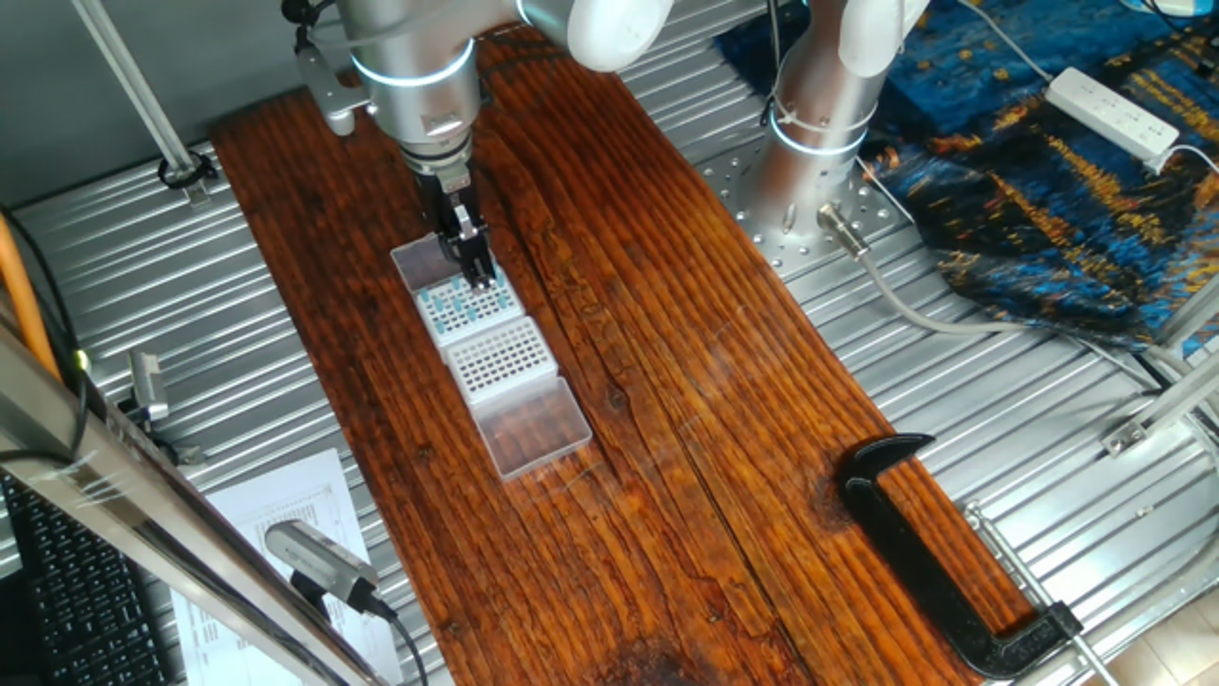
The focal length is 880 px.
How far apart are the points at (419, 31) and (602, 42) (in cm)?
14.1
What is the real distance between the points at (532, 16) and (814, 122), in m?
0.496
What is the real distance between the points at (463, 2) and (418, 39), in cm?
4.5
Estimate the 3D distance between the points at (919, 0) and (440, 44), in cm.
53.8
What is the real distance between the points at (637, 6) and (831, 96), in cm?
44.7
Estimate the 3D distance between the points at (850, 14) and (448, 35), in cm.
44.9
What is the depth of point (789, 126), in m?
1.098
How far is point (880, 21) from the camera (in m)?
0.923
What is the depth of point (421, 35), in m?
0.672
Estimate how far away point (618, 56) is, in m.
0.678
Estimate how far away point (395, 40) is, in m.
0.671
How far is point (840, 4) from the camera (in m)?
0.916
